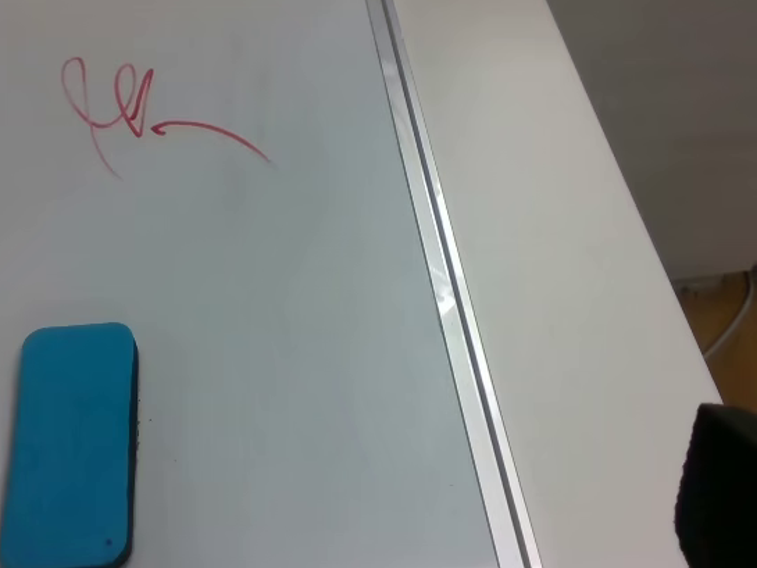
the eraser left-right relation to gripper: left
gripper advance needed to reach the notes: 42.9 centimetres
required lateral move for the notes: left
fingertips to the eraser along approach axis: 23.1 centimetres
